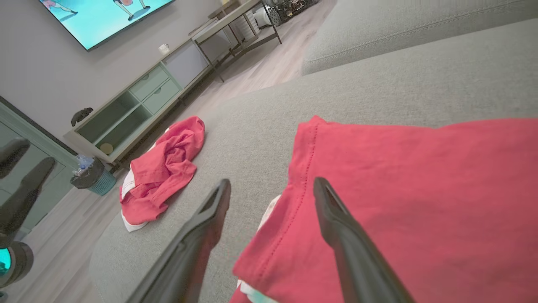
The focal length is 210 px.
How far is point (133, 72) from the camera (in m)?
2.05
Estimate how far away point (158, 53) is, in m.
2.24
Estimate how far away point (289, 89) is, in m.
0.36
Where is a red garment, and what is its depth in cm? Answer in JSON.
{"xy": [163, 168], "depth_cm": 32.9}
